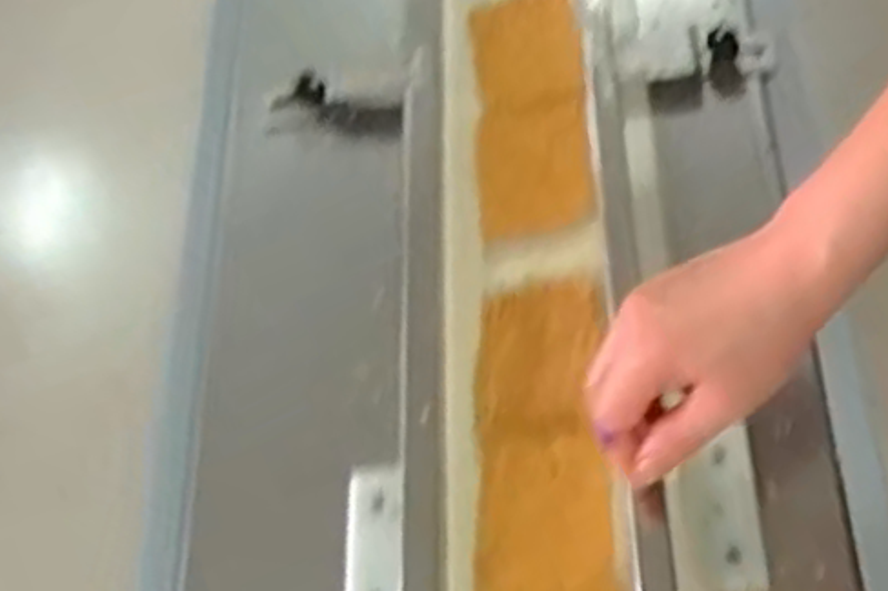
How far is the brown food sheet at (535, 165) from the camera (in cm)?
66.9
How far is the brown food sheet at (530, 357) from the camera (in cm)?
60.7
